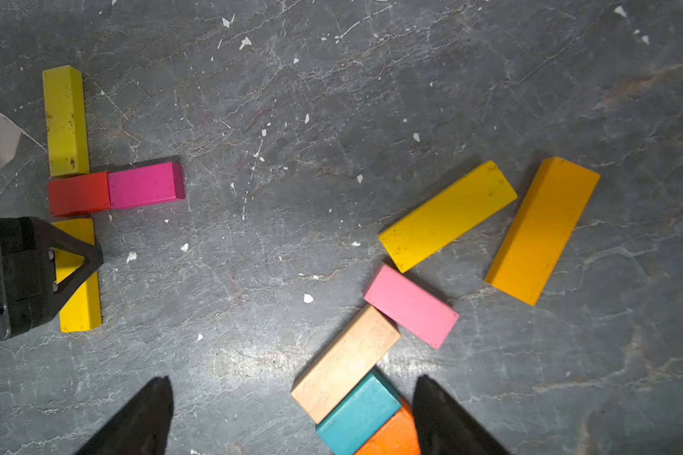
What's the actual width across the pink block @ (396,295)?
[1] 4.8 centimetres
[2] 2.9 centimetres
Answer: 2
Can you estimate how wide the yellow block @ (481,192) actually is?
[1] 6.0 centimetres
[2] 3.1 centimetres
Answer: 2
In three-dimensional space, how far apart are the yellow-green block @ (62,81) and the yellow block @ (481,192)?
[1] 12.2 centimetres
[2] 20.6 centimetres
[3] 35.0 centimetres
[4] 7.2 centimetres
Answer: 3
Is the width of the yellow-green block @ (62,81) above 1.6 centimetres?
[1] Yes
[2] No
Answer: 1
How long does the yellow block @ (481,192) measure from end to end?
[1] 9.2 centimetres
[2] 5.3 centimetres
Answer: 1
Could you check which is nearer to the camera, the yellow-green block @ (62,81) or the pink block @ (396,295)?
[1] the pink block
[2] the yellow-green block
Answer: 1
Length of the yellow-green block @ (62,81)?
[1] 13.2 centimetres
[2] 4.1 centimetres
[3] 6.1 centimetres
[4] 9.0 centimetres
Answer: 4
